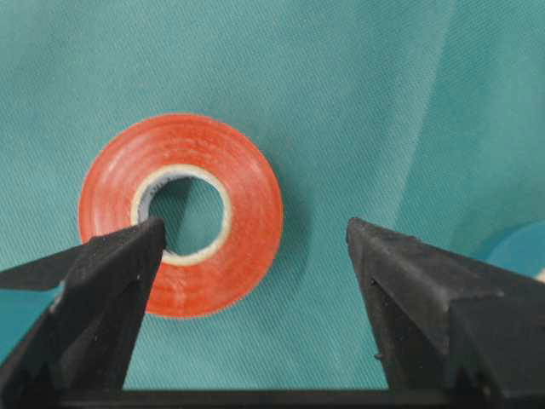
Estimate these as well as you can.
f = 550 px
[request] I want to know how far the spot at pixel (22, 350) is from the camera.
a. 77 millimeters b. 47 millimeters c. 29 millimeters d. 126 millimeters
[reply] a. 77 millimeters
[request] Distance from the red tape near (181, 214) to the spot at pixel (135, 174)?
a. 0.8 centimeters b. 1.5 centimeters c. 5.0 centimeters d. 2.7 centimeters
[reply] d. 2.7 centimeters
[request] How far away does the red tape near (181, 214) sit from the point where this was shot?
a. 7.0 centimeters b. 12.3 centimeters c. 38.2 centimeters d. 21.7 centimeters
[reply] d. 21.7 centimeters
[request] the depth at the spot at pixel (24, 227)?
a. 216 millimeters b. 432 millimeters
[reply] a. 216 millimeters
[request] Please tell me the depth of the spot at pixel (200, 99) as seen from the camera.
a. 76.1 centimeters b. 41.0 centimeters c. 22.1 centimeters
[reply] c. 22.1 centimeters
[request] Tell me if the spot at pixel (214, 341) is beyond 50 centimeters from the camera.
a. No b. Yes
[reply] a. No
